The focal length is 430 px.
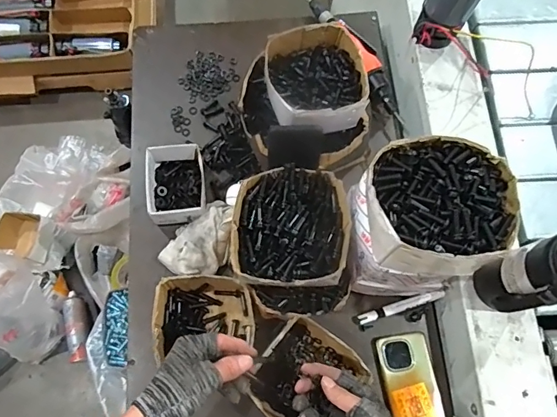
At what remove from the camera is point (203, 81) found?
0.82 m

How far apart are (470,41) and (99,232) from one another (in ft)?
2.66

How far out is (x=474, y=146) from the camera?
504mm

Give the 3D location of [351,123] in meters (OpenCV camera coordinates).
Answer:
(0.118, -0.138, 0.713)

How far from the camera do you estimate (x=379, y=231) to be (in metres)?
0.49

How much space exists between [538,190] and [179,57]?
27.13 inches

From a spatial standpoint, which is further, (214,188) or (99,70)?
(99,70)

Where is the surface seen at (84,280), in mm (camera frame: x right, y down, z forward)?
(-576, 214, 1235)

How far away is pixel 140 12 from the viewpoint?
146.1 centimetres

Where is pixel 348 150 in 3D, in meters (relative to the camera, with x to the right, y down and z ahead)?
(0.111, -0.093, 0.697)

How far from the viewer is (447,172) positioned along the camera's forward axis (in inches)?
19.33

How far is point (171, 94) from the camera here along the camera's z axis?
0.80m

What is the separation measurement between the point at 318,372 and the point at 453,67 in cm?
56.4

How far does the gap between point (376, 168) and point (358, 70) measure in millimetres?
261

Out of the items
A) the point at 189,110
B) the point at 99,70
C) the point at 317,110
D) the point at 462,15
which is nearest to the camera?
the point at 317,110

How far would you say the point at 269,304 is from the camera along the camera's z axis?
0.62m

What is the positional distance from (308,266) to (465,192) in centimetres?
20.7

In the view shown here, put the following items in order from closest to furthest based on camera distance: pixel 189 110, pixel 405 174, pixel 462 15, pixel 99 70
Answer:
pixel 405 174
pixel 462 15
pixel 189 110
pixel 99 70

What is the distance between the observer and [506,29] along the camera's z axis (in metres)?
0.80

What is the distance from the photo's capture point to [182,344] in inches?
19.07

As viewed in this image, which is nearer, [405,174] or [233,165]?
[405,174]

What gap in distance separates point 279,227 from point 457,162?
0.23 metres

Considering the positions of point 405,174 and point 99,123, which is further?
point 99,123
